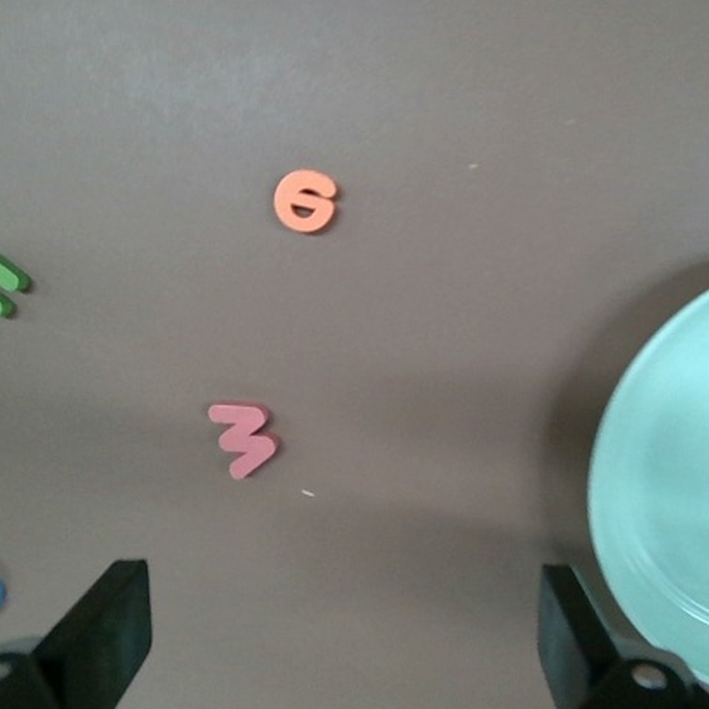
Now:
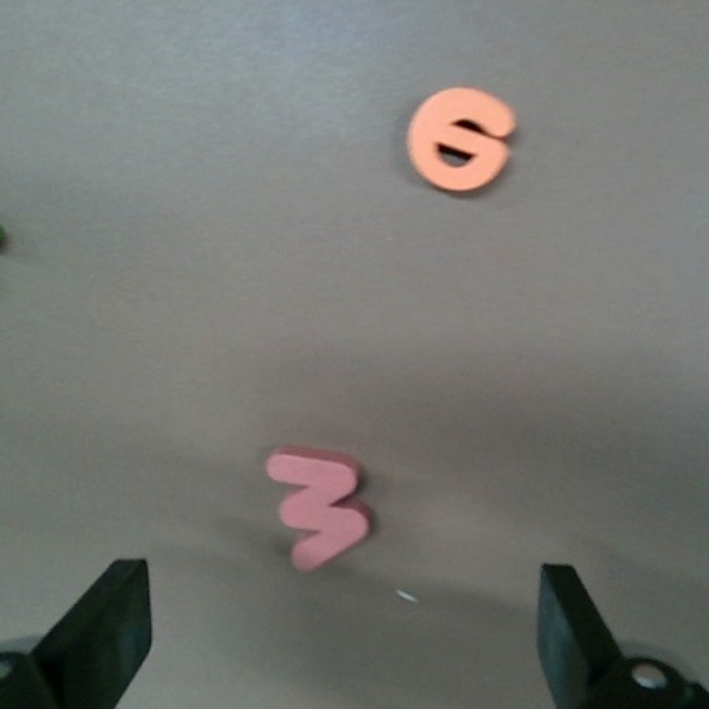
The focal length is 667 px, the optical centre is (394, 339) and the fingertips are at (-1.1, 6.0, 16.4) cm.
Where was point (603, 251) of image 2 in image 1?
[400, 261]
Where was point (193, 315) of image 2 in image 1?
[154, 322]
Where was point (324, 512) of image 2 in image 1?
[247, 439]
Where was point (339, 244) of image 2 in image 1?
[239, 270]
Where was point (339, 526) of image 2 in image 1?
[257, 448]
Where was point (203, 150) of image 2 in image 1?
[151, 218]
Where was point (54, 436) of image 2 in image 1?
[73, 407]
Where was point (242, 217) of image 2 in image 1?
[179, 258]
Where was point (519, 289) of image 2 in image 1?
[352, 289]
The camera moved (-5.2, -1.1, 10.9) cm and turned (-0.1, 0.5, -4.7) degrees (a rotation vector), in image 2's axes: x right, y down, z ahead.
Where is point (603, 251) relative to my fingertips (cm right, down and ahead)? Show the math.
In image 1: (400, 261)
Lens distortion: small
With the camera's turn undone = (400, 261) rotated by (0.1, -0.5, 4.7) degrees = (401, 260)
Shift in x = 401 - 603 = -202 px
Pixels from centre = 401 - 394 = 7 px
Depth = (focal length * move right - pixels from centre * move ahead) / shift = (667 * (-5.2) - 7 * 10.9) / (-202) = (-3468.4 - 76.3) / (-202) = -3544.7 / (-202) = 17.5 cm
Right of the camera = (x - centre x) * depth / focal length = (603 - 394) * 17.5 / 667 = 5.5 cm
Down from the camera = (y - centre y) * depth / focal length = (251 - 339) * 17.5 / 667 = -2.3 cm
From the fingertips = (right, down, depth) - fingertips = (5.5, -2.3, 17.5) - (-1.1, 6.0, 16.4) = (6.6, -8.3, 1.1) cm
Between the fingers? no
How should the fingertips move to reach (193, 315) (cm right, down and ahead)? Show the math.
In image 1: (154, 322)
Lens distortion: small
With the camera's turn undone = (154, 322) rotated by (0.1, -0.5, 4.7) degrees = (150, 301)
Shift in x = 150 - 193 = -43 px
Pixels from centre = 150 - 394 = -244 px
Depth = (focal length * move right - pixels from centre * move ahead) / shift = (667 * (-5.2) - (-244) * 10.9) / (-43) = (-3468.4 - (-2659.6)) / (-43) = -808.8 / (-43) = 18.8 cm
Right of the camera = (x - centre x) * depth / focal length = (193 - 394) * 18.8 / 667 = -5.7 cm
Down from the camera = (y - centre y) * depth / focal length = (315 - 339) * 18.8 / 667 = -0.7 cm
From the fingertips = (right, down, depth) - fingertips = (-5.7, -0.7, 18.8) - (-1.1, 6.0, 16.4) = (-4.6, -6.7, 2.4) cm
Between the fingers? no
